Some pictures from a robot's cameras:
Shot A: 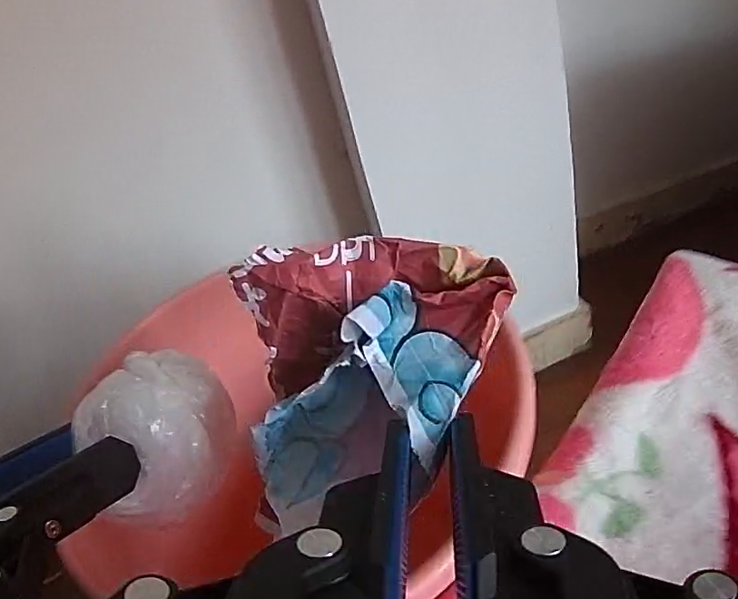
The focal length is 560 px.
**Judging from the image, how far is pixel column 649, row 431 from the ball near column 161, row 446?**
181mm

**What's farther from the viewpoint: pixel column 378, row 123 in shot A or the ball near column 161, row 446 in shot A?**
Pixel column 378, row 123 in shot A

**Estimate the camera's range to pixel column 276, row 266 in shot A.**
149mm

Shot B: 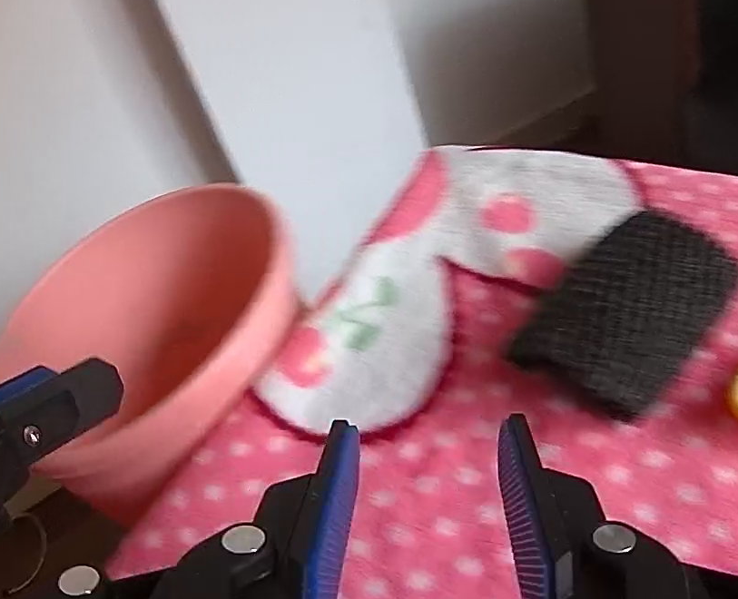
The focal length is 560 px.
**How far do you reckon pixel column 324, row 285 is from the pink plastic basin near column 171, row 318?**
455mm

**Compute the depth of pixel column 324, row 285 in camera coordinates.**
886mm

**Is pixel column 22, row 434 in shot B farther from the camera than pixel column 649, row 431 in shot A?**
No

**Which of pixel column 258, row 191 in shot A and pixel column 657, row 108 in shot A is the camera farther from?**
Pixel column 657, row 108 in shot A

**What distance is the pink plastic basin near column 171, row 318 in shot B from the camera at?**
442mm

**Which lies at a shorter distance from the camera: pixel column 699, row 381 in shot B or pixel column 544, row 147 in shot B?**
Pixel column 699, row 381 in shot B

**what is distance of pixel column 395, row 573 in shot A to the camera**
74mm

